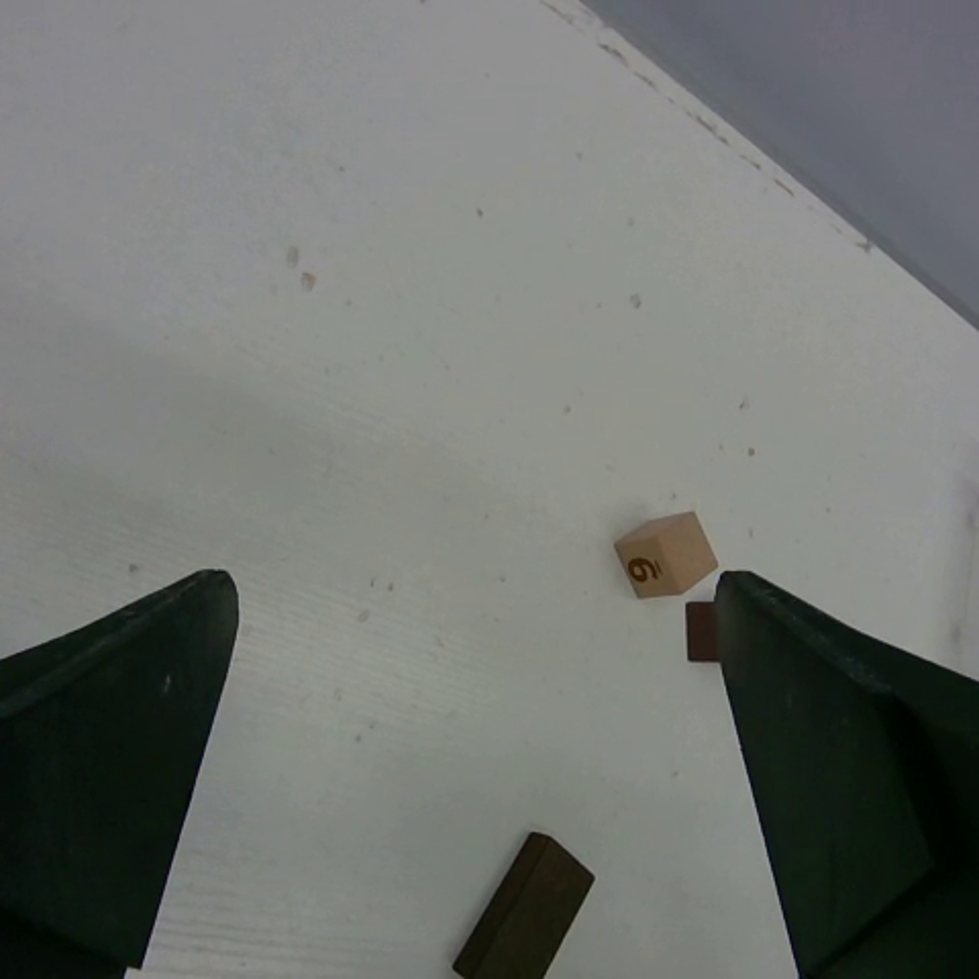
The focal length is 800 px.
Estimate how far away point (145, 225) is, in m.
0.29
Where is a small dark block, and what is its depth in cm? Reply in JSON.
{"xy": [700, 631], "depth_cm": 40.0}
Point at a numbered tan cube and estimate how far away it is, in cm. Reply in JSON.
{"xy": [665, 555], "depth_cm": 36.3}
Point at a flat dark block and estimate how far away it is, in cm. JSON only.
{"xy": [525, 908], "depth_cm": 30.8}
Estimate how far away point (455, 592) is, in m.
0.33
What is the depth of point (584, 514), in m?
0.38
